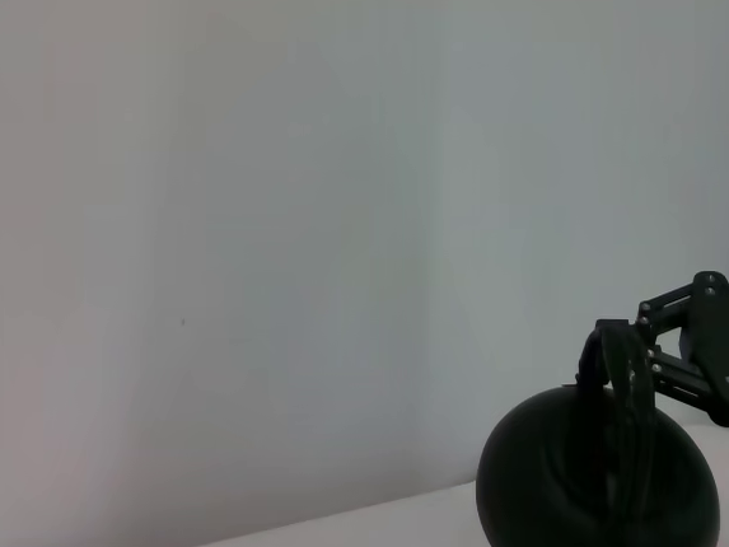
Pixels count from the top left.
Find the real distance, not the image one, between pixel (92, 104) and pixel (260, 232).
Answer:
14.6 centimetres
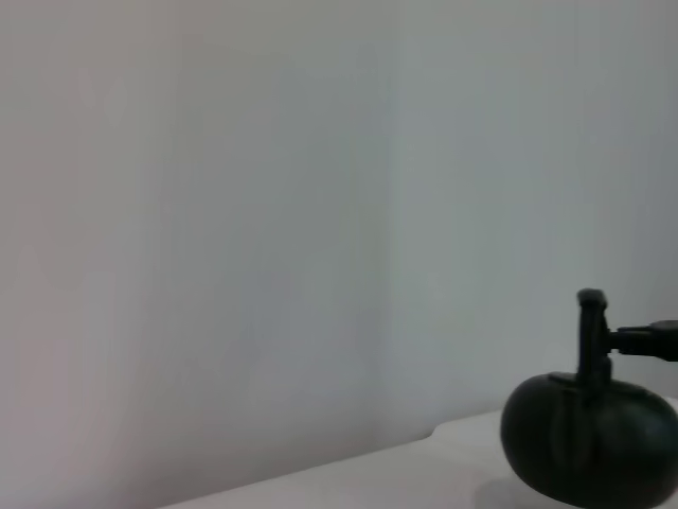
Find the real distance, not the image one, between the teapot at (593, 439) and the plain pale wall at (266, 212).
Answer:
31.0 centimetres
